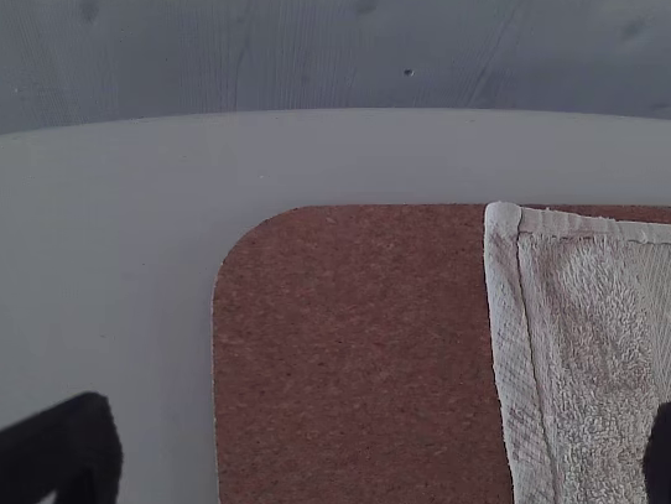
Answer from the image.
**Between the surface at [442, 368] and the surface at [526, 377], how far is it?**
3.0 centimeters

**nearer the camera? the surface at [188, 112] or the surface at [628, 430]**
the surface at [628, 430]

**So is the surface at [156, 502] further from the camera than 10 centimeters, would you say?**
yes

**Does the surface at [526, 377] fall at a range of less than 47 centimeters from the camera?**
yes

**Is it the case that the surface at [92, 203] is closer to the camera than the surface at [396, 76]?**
yes

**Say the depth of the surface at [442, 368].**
22.8 centimeters

